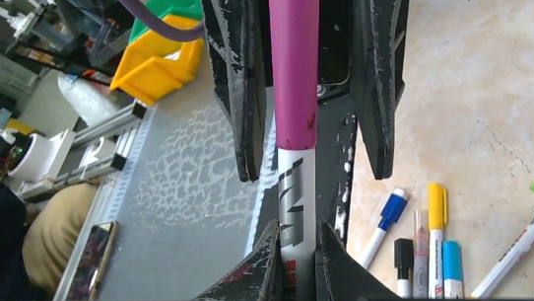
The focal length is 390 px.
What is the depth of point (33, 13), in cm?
279.7
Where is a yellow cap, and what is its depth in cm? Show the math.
Pixel: (436, 194)
Edges: (437, 184), (437, 228)
Span in pixels = 228 - 184 = 44 px
Actual span ≈ 3.8 cm
Distance = focal length × actual span / span in pixels = 390 × 3.8 / 44 = 33.7 cm
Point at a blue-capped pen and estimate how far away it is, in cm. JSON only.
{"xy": [397, 201], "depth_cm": 34.1}
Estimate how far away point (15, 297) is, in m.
0.86
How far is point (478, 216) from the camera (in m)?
0.30
